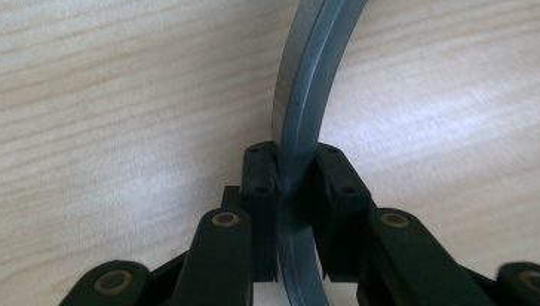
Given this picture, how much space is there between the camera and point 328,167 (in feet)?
0.29

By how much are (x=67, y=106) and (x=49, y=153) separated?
0.02m

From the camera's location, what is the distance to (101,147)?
0.381 feet

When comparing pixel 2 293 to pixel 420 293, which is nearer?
pixel 420 293

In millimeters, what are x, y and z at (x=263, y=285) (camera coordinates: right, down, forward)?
(-3, 58, 140)

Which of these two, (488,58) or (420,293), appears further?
(488,58)

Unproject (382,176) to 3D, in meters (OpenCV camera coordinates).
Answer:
(0.047, 0.010, 0.136)

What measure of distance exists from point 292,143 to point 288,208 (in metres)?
0.02

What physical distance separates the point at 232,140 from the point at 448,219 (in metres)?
0.10

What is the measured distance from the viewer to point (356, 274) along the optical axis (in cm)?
8.2

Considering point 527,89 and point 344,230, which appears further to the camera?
point 527,89

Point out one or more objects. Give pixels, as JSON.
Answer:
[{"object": "ring", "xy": [307, 77]}]

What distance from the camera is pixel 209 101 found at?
0.12 m

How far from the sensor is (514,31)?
0.414 feet

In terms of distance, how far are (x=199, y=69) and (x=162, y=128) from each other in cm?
2.6

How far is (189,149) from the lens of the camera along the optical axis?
4.76 inches

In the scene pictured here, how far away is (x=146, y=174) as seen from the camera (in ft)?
0.40

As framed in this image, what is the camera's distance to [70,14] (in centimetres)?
10.2
